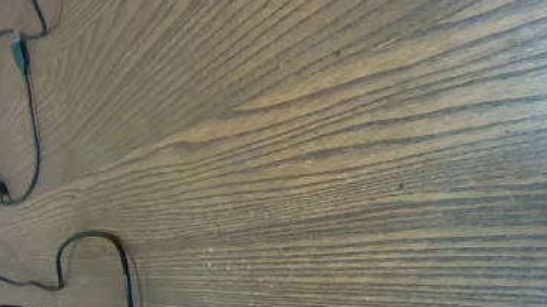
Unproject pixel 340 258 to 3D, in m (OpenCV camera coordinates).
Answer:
(0.036, 0.055, 0.252)

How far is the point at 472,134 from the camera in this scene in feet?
0.64

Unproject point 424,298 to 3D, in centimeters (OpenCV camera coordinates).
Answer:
(6.9, 6.7, 21.7)

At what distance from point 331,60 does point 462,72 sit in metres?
0.07

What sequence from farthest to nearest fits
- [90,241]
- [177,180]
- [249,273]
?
[90,241] → [177,180] → [249,273]

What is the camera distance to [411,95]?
0.705ft

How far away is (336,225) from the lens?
252 mm

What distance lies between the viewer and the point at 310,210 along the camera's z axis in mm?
264

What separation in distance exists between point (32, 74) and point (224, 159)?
1.129ft

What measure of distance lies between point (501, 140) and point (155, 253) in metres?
0.28

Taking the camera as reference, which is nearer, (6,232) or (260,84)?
(260,84)

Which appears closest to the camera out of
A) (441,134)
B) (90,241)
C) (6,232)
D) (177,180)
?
(441,134)

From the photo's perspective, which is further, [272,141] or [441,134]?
[272,141]

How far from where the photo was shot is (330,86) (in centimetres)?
24.8

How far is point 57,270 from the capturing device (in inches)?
21.64

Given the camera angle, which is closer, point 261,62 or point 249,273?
point 261,62

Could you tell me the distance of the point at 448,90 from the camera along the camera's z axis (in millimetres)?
202

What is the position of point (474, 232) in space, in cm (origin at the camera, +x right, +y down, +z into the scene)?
(8.4, 3.3, 19.8)

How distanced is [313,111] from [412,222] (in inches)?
3.07

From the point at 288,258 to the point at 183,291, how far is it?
12.1cm

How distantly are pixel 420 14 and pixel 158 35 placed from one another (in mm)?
211

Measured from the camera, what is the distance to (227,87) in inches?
12.10

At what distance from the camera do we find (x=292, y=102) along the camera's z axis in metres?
0.27
